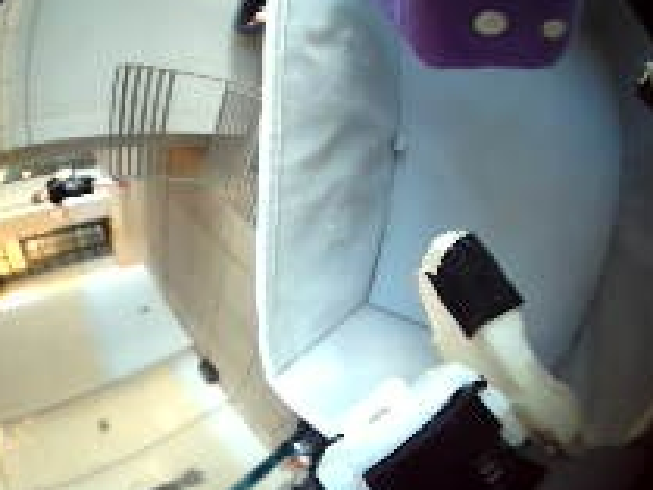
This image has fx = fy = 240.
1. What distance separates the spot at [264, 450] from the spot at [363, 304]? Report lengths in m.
3.14 meters
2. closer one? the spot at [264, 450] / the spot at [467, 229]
the spot at [467, 229]
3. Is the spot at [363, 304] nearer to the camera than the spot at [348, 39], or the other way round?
the spot at [348, 39]
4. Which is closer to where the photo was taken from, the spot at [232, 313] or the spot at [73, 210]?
the spot at [232, 313]
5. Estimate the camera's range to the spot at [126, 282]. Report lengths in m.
2.98 meters
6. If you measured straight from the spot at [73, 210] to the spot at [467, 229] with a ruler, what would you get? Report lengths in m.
5.92 meters
